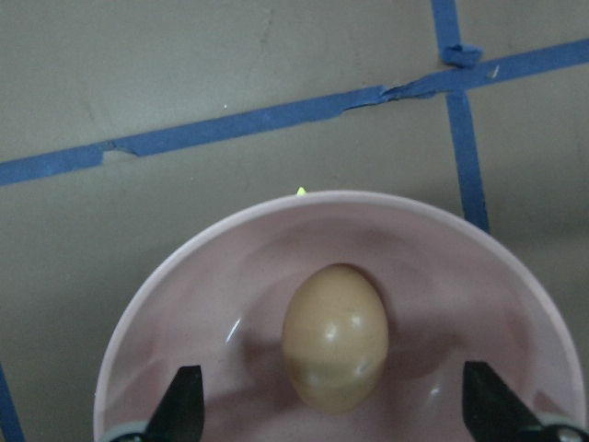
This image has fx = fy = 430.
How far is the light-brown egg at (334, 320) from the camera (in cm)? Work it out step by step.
Actual size ≈ 5.8 cm
Endpoints: (334, 265), (334, 412)
Apparent size = 412 − 265 = 147 px
Distance = focal length × actual size ÷ apparent size = 430 × 5.8 ÷ 147 = 17.0 cm
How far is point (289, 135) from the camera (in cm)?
18.6
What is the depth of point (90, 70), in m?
0.185
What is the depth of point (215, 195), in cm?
19.0
